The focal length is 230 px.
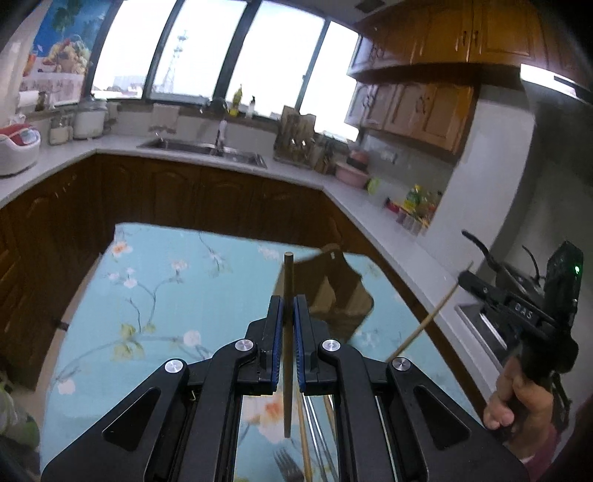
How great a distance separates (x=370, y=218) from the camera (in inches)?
40.65

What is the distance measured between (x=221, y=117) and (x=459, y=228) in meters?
1.650

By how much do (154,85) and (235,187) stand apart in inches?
50.17

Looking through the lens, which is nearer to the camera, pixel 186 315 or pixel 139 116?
pixel 186 315

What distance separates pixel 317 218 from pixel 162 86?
1.648 metres

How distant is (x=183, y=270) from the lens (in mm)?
454

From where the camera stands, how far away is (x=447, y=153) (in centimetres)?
81.1

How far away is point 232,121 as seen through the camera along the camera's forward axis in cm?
150.3

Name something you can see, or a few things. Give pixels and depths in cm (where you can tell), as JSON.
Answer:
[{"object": "dark chopstick", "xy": [288, 274]}, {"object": "brown wooden utensil holder", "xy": [333, 292]}, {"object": "white counter", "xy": [333, 185]}, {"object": "fork", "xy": [287, 467]}, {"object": "sink", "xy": [208, 149]}, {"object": "turquoise floral cloth", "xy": [166, 296], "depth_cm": 37.9}]

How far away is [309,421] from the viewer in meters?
0.258

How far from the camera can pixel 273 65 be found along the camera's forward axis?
4.815 ft

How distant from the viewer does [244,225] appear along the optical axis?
137.3 cm

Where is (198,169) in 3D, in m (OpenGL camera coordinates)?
(-0.471, 0.398, -1.137)

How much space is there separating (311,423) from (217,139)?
1613 millimetres

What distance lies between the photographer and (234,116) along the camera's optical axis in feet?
4.868

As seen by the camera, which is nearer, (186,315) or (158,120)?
(186,315)

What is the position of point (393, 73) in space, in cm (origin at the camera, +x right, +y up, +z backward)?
(67.8, 106.9, -102.6)

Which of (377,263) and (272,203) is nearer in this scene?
(377,263)
